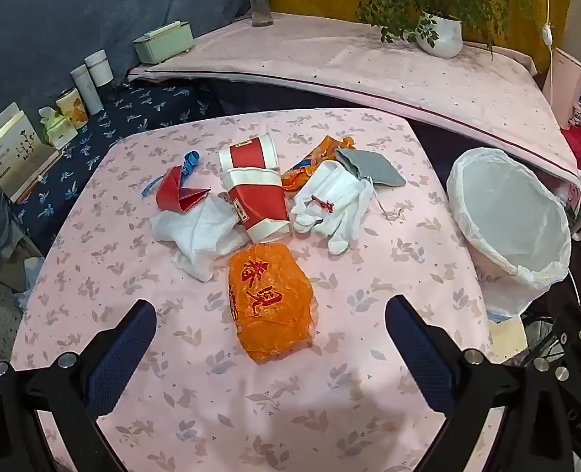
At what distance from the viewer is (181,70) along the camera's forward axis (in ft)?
2.31

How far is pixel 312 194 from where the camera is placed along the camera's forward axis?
1.091 feet

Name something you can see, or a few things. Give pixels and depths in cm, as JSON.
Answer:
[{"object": "red folded paper", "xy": [181, 194], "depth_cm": 35.7}, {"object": "blue scrap", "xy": [191, 160], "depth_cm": 42.7}, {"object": "grey pouch", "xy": [368, 167], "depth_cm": 36.4}, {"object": "orange plastic bag", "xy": [270, 302], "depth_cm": 28.7}, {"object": "pink floral table", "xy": [268, 423], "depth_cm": 22.5}]

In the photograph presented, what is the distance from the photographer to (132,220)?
0.40m

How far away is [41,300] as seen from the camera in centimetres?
31.3

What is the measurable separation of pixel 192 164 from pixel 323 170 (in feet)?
0.74

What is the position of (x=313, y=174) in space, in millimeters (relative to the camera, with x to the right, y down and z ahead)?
(30, -77, 345)

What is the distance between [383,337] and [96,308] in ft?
1.18

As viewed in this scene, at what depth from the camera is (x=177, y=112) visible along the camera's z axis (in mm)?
732

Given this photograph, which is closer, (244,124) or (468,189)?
(468,189)

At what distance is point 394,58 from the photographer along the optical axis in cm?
62.9

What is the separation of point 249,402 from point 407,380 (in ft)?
0.52

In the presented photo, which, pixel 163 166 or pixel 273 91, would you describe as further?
pixel 273 91

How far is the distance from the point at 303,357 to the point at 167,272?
0.658 ft

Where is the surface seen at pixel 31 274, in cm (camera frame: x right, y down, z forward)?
(-76.3, 13.6, 56.4)

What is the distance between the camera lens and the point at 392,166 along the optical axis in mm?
407

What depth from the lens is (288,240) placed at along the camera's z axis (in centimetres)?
35.1
